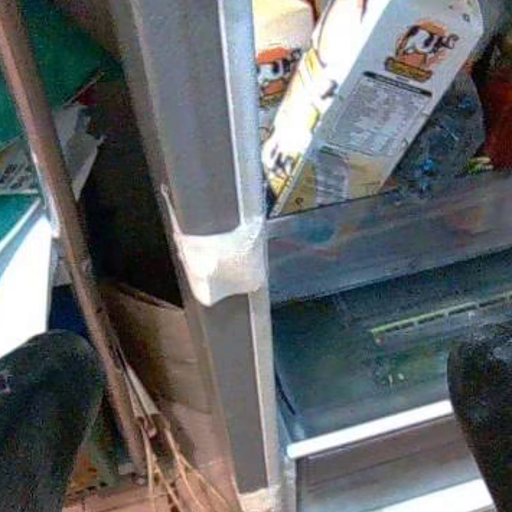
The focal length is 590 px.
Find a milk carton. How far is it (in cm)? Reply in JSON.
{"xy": [384, 58], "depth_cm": 33.4}
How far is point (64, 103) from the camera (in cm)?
51.6
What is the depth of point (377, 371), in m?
0.471
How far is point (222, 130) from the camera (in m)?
0.191
